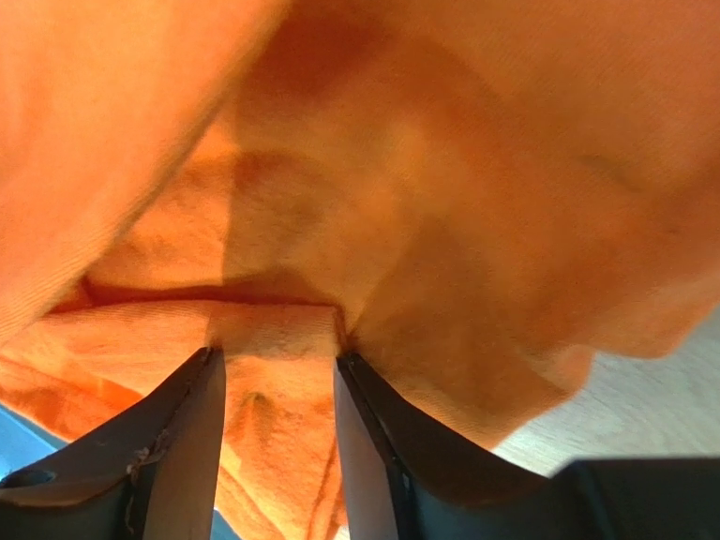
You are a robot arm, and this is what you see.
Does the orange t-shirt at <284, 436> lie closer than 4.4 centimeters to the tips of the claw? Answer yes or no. Yes
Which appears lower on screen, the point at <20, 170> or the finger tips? The finger tips
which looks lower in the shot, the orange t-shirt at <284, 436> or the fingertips The orange t-shirt at <284, 436>
